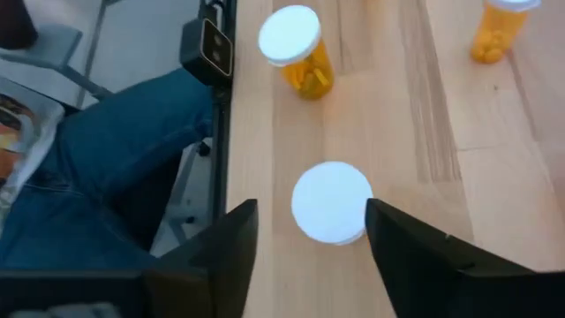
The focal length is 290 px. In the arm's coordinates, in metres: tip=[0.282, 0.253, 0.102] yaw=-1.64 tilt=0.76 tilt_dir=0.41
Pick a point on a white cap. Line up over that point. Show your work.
White cap: pixel (332, 193)
Going straight down, the gripper lands at: (339, 219)
Offset right in the image: about -0.003 m
Offset up in the image: about 0.015 m
Image right, in the arm's axes = (cos(yaw), sin(yaw)) = (cos(-1.64), sin(-1.64)) = (-0.069, -0.998)
Image up, in the arm's axes = (-sin(yaw), cos(yaw)) = (0.998, -0.069)
Move = offset right * image right + offset up * image up = -0.003 * (-0.069, -0.998) + 0.015 * (0.998, -0.069) = (0.015, 0.002) m
Target = tip + move = (0.282, 0.253) + (0.015, 0.002) = (0.297, 0.255) m
Length of the move = sqrt(0.015^2 + 0.002^2) = 0.015 m
Lined up before the move (within 0.02 m)? 0.015 < 0.02, so yes
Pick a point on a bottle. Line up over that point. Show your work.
Bottle: pixel (291, 41)
Going straight down, the gripper lands at: (339, 219)
Offset right in the image: about -0.026 m
Offset up in the image: about 0.120 m
Image right, in the arm's axes = (cos(yaw), sin(yaw)) = (cos(-1.64), sin(-1.64)) = (-0.069, -0.998)
Image up, in the arm's axes = (-sin(yaw), cos(yaw)) = (0.998, -0.069)
Move = offset right * image right + offset up * image up = -0.026 * (-0.069, -0.998) + 0.120 * (0.998, -0.069) = (0.122, 0.018) m
Target = tip + move = (0.282, 0.253) + (0.122, 0.018) = (0.404, 0.271) m
Length of the move = sqrt(0.122^2 + 0.018^2) = 0.123 m
Lined up before the move (within 0.02 m)? 0.123 >= 0.02, so no
